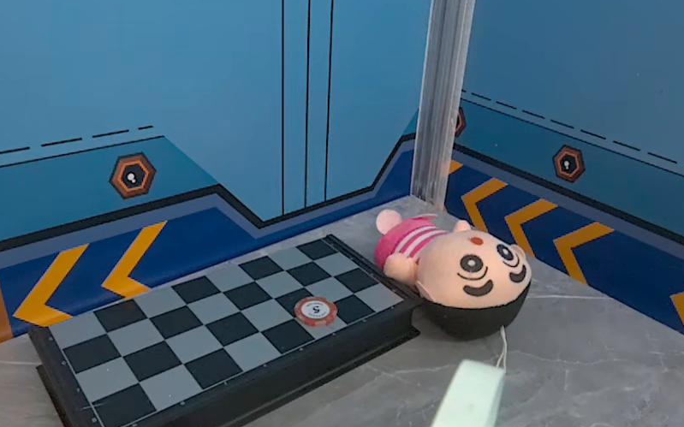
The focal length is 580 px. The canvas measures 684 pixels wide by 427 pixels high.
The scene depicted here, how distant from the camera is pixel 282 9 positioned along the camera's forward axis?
666 millimetres

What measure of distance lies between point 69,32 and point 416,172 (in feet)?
1.74

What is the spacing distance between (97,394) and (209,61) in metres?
0.34

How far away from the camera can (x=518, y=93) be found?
0.78 m

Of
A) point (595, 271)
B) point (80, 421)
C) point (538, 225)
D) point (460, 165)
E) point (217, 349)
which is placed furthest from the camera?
point (460, 165)

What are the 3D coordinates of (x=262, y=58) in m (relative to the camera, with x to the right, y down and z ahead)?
(-0.085, -0.160, 0.667)

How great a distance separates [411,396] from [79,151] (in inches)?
14.84

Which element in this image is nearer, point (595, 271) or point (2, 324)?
point (2, 324)

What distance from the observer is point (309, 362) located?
501 millimetres

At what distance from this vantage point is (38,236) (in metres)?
0.57

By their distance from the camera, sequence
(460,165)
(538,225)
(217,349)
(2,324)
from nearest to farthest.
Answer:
(217,349) → (2,324) → (538,225) → (460,165)

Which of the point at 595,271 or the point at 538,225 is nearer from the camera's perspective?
the point at 595,271

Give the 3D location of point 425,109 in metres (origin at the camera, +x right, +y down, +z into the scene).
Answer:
(0.129, -0.145, 0.873)

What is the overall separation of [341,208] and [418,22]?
0.868 feet

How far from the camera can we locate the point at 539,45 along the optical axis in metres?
0.74

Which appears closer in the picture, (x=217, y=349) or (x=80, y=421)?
(x=80, y=421)

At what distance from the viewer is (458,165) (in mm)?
891

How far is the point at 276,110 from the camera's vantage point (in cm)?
70.4

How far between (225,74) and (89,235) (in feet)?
0.69

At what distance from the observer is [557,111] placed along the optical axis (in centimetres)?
74.3

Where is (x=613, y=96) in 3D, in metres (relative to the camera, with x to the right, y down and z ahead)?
(0.332, -0.132, 0.682)

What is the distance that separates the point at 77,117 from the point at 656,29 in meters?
0.61

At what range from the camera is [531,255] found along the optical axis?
2.695 ft
